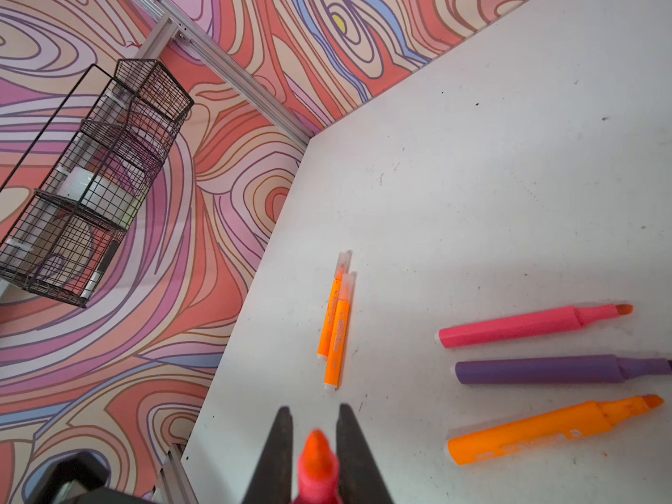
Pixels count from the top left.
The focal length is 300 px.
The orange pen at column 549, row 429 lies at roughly 19 cm from the camera.
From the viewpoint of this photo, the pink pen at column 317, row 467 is 8 cm away.
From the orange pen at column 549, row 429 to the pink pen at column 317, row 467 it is 18 cm.
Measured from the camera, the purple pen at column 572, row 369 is 20 cm away.
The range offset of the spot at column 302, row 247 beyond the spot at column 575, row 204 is 29 cm.
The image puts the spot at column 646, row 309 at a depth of 20 cm.
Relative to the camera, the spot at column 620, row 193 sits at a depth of 23 cm.
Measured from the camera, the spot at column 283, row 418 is 9 cm away.
